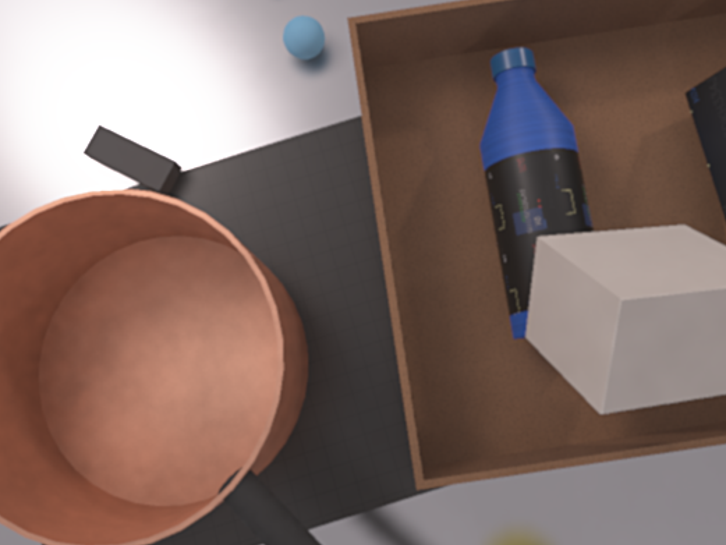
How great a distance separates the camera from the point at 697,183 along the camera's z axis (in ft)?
1.71

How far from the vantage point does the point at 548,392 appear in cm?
50.8

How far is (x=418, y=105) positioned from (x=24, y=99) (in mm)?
300

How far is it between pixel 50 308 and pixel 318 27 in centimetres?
27.7

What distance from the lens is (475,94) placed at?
1.781 feet

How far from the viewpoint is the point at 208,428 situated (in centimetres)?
52.1

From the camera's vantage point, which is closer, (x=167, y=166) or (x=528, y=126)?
(x=528, y=126)

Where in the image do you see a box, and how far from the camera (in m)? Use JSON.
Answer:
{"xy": [652, 315], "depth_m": 0.351}

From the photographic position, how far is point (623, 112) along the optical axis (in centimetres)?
53.3

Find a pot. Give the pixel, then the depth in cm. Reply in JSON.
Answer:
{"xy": [126, 379], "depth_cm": 53.0}

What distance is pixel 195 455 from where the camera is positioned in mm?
519

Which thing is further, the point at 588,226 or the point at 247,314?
the point at 247,314

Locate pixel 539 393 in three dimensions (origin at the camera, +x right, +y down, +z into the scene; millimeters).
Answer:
(122, 84, 509)

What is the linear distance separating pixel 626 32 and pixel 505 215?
18.6cm

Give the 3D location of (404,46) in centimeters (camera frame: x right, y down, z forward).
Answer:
(3.0, -16.0, 52.4)

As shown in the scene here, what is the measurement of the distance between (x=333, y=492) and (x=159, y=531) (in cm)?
13.5

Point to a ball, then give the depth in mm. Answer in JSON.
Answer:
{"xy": [304, 36], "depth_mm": 532}

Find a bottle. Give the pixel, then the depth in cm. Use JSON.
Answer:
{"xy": [528, 176], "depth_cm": 46.7}

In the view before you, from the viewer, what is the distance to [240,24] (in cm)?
56.9

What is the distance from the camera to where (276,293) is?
1.470ft
